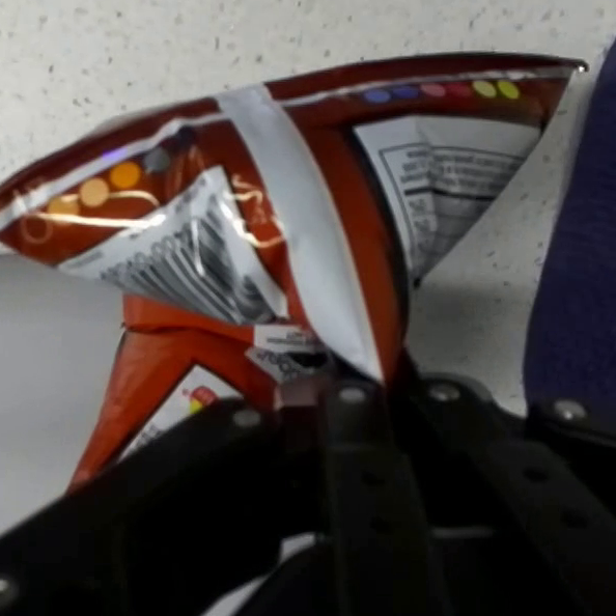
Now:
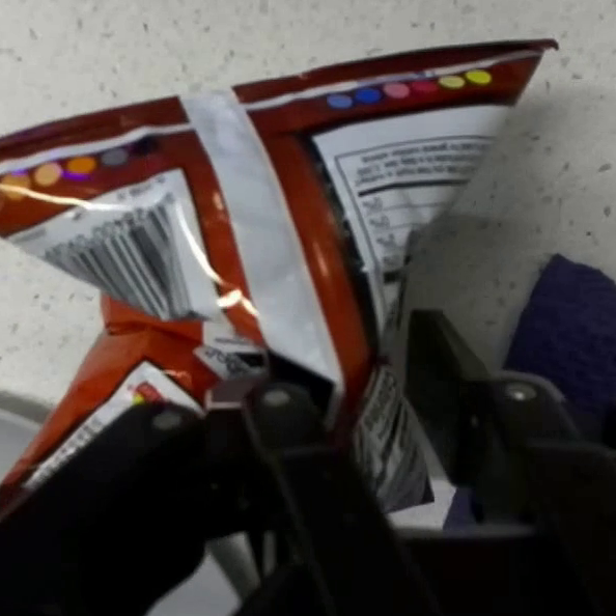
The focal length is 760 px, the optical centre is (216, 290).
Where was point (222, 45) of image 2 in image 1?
out of view
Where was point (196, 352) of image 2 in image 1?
moved
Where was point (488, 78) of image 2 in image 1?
moved
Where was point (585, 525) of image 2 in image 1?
on the gripper
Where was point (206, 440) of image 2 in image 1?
on the gripper
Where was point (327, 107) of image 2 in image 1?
moved
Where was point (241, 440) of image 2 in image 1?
on the gripper
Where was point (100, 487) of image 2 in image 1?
on the gripper
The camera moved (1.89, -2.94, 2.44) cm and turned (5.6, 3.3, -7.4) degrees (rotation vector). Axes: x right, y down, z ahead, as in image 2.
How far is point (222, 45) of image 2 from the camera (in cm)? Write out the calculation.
Match in image 1: out of view, so can't triangulate
Depth ≈ 21.7 cm
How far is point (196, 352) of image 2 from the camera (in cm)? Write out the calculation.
Match in image 1: it moved, so can't triangulate
Depth ≈ 15.6 cm
